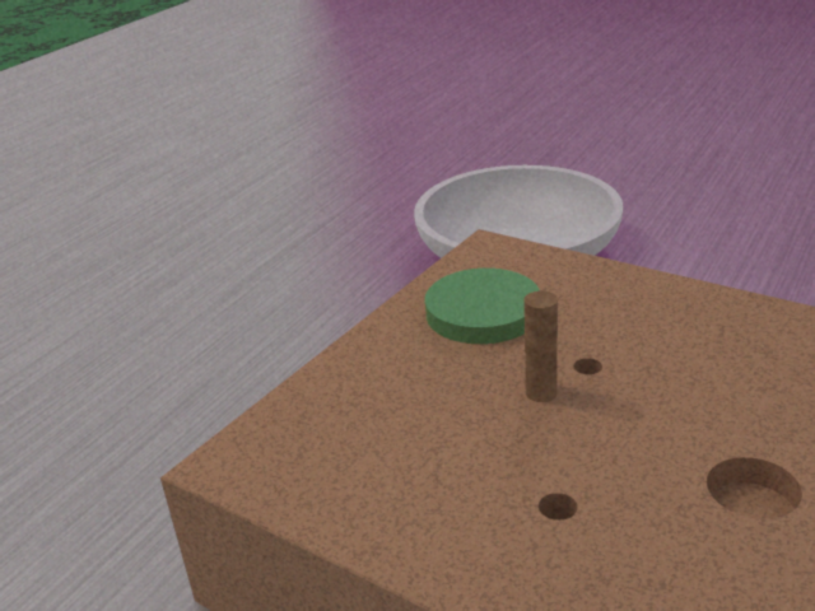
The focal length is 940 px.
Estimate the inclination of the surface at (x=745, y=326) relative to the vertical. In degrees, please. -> 90
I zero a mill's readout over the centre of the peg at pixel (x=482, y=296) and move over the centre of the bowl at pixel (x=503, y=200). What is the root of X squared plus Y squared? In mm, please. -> 137
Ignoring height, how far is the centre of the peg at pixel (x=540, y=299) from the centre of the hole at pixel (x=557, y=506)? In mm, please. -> 49
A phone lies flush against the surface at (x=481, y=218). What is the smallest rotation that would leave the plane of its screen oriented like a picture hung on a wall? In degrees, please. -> 57
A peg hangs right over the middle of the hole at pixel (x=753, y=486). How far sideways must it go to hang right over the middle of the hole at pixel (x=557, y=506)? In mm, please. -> 51
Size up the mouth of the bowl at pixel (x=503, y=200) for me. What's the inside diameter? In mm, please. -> 91
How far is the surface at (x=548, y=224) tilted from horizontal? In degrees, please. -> 27
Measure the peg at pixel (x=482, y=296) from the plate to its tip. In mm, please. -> 7
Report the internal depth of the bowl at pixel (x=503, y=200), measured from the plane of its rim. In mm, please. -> 24
